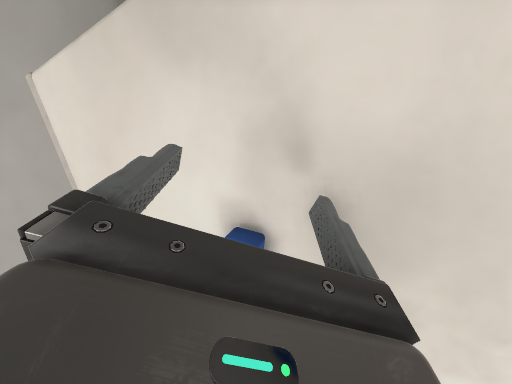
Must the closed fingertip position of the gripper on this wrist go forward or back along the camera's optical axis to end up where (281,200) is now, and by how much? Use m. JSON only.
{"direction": "forward", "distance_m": 0.048}

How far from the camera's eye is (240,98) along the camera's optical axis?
0.186 metres

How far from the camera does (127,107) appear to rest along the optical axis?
23.9 centimetres

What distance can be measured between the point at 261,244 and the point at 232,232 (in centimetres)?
3.4

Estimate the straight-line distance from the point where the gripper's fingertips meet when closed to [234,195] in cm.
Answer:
7.0

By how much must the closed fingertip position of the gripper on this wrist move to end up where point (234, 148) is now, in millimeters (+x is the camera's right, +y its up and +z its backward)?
(-19, 38, -50)

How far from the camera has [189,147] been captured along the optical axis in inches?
8.77

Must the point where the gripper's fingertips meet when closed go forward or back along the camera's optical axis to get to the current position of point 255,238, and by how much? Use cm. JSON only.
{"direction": "forward", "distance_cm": 5.1}

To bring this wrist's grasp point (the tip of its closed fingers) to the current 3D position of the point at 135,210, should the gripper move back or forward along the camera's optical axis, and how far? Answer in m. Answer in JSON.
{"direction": "back", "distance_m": 0.058}

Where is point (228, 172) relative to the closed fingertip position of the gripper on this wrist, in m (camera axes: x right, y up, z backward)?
(-0.027, 0.014, -0.061)

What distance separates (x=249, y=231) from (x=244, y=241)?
0.067 feet

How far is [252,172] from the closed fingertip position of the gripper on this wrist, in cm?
5.2

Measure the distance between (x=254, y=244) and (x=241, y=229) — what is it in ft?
0.100

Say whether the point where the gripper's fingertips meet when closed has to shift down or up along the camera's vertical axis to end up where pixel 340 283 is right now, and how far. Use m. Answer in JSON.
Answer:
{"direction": "down", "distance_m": 0.039}

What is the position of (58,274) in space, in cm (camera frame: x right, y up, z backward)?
(-4.2, -1.7, -4.1)

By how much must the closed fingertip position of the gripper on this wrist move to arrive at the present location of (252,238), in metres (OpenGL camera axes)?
(0.000, -0.057, -0.051)

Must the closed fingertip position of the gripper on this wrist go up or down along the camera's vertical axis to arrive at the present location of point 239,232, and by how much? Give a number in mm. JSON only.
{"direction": "down", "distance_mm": 52}

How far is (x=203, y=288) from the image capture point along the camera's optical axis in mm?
49

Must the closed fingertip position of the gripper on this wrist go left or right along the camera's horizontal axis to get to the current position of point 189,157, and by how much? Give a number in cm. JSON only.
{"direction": "left", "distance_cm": 7.4}

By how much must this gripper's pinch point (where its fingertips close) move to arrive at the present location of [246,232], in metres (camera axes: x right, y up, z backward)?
(-0.007, -0.052, -0.061)
